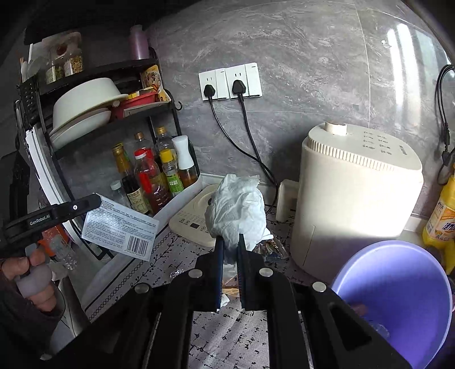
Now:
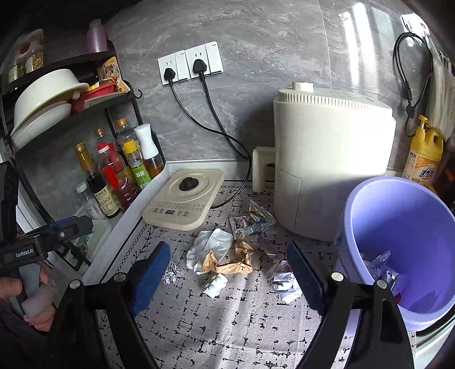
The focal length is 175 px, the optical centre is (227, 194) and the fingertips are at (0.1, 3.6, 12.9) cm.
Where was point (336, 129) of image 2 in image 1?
[358, 187]
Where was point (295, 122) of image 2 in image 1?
[319, 173]
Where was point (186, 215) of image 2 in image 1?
[209, 232]
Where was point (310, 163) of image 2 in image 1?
[326, 213]
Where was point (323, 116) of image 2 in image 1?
[346, 172]
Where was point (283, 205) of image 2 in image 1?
[296, 244]
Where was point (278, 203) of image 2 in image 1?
[293, 240]
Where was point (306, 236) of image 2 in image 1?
[312, 275]
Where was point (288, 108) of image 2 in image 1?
[313, 158]
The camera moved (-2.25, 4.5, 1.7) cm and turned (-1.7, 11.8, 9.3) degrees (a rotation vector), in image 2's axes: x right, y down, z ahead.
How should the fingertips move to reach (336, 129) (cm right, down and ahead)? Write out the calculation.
In image 1: (358, 187)
Lens distortion: too large to triangulate
Depth by eye: about 17.1 cm
Right of the camera: about 13.2 cm
Down from the camera: about -7.9 cm
From the fingertips = (right, down, depth) - fingertips = (13.2, -7.9, 17.1) - (0.1, 3.6, 12.9) = (13.1, -11.5, 4.2) cm
Would the fingertips close on that exact spot? no
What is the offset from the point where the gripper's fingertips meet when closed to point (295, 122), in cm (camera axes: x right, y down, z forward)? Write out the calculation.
In image 1: (319, 173)
Lens distortion: too large to triangulate
Depth by eye: about 19.9 cm
Right of the camera: about 8.8 cm
Down from the camera: about -9.3 cm
From the fingertips = (right, down, depth) - fingertips = (8.8, -9.3, 19.9) - (0.1, 3.6, 12.9) = (8.7, -12.9, 7.0) cm
Would the fingertips close on that exact spot? no
